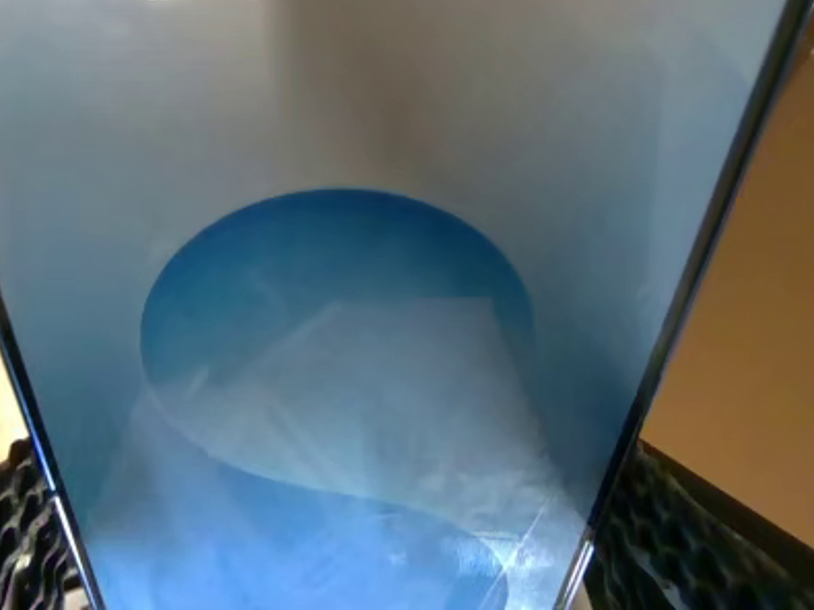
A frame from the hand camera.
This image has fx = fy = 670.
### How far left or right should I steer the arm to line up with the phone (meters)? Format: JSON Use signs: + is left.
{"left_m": -0.001}

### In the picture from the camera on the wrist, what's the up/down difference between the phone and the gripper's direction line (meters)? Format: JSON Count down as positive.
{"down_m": -0.056}

